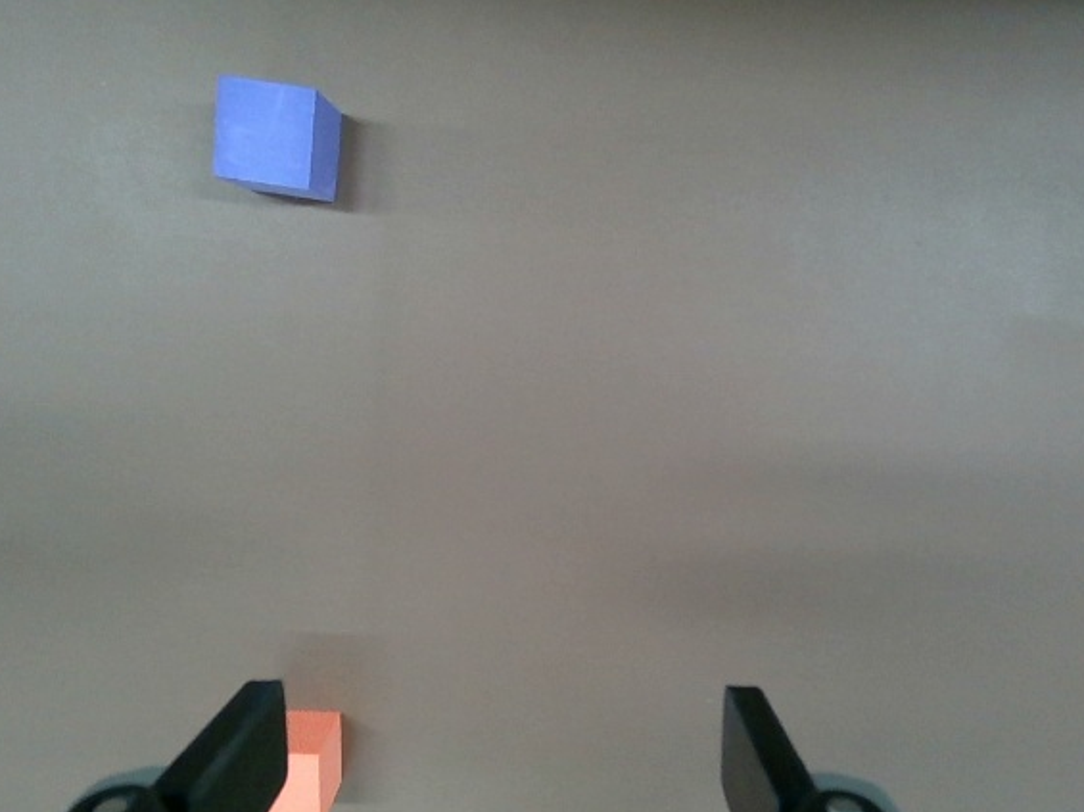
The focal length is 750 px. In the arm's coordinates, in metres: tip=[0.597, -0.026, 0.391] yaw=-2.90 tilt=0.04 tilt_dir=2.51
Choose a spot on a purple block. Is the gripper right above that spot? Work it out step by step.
Purple block: pixel (277, 137)
Where the gripper would land: (526, 433)
Offset right in the image ≈ -0.148 m
Offset up in the image ≈ 0.197 m
Image right, in the arm's axes = (cos(yaw), sin(yaw)) = (cos(-2.90), sin(-2.90)) = (-0.971, -0.239)
Image up, in the arm's axes = (-sin(yaw), cos(yaw)) = (0.239, -0.971)
Move = offset right · image right + offset up · image up = -0.148 · (-0.971, -0.239) + 0.197 · (0.239, -0.971) = (0.191, -0.156) m
New position = tip + move = (0.597, -0.026) + (0.191, -0.156) = (0.788, -0.182) m
Distance to move = √(0.191² + (-0.156)²) = 0.247 m
Lined up (within 0.02 m)? 0.247 ≥ 0.02, so no
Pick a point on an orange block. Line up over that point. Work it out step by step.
Orange block: pixel (307, 770)
Where the gripper would land: (526, 433)
Offset right in the image ≈ -0.163 m
Offset up in the image ≈ -0.236 m
Image right, in the arm's axes = (cos(yaw), sin(yaw)) = (cos(-2.90), sin(-2.90)) = (-0.971, -0.239)
Image up, in the arm's axes = (-sin(yaw), cos(yaw)) = (0.239, -0.971)
Move = offset right · image right + offset up · image up = -0.163 · (-0.971, -0.239) + (-0.236) · (0.239, -0.971) = (0.102, 0.268) m
New position = tip + move = (0.597, -0.026) + (0.102, 0.268) = (0.699, 0.242) m
Distance to move = √(0.102² + 0.268²) = 0.287 m
Lined up before the move (within 0.02 m)? 0.287 ≥ 0.02, so no
